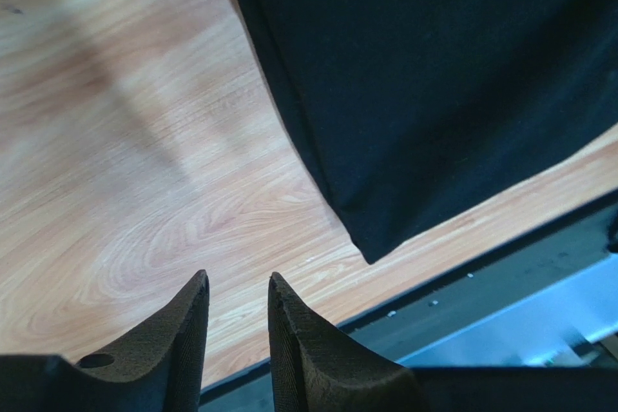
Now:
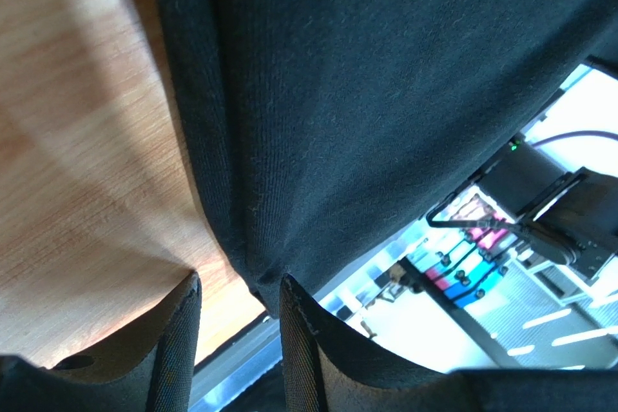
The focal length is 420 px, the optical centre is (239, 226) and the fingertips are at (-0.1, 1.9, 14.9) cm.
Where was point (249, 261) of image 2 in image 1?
[333, 202]
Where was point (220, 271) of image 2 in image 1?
[315, 208]
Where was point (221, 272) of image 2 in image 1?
[317, 210]
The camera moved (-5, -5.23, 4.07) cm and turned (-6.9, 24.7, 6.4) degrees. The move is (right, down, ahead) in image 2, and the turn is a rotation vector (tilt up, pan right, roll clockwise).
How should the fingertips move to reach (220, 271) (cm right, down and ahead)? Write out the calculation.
In image 1: (315, 208)
Lens distortion: small
With the camera's turn undone = (315, 208) rotated by (6.9, -24.7, -6.4) degrees = (125, 157)
Parallax in y = 157 - 271 = -114 px
Pixels from centre = 157 - 226 = -69 px
Depth = (focal length * move down - pixels from centre * move ahead) / parallax = (420 * (-5.23) - (-69) * 4.07) / (-114) = (-2196.6 - (-280.83)) / (-114) = -1915.77 / (-114) = 16.8 cm
Right of the camera = (x - centre x) * depth / focal length = (220 - 239) * 16.8 / 420 = -0.8 cm
Down from the camera = (y - centre y) * depth / focal length = (271 - 226) * 16.8 / 420 = 1.8 cm
Offset = (right, down, depth) - fingertips = (-0.8, 1.8, 16.8) - (-0.1, 1.9, 14.9) = (-0.7, -0.1, 1.9) cm
Between the fingers? maybe
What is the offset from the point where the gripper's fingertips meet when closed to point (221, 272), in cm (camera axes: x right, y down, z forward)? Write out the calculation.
In image 1: (317, 210)
Lens distortion: small
With the camera's turn undone = (317, 210) rotated by (6.9, -24.7, -6.4) degrees = (128, 159)
Parallax in y = 159 - 272 = -113 px
Pixels from centre = 159 - 226 = -67 px
Depth = (focal length * move down - pixels from centre * move ahead) / parallax = (420 * (-5.23) - (-67) * 4.07) / (-113) = (-2196.6 - (-272.69)) / (-113) = -1923.91 / (-113) = 17.0 cm
Right of the camera = (x - centre x) * depth / focal length = (221 - 239) * 17.0 / 420 = -0.7 cm
Down from the camera = (y - centre y) * depth / focal length = (272 - 226) * 17.0 / 420 = 1.9 cm
Offset = (right, down, depth) - fingertips = (-0.7, 1.9, 17.0) - (-0.1, 1.9, 14.9) = (-0.6, 0.0, 2.1) cm
Between the fingers? maybe
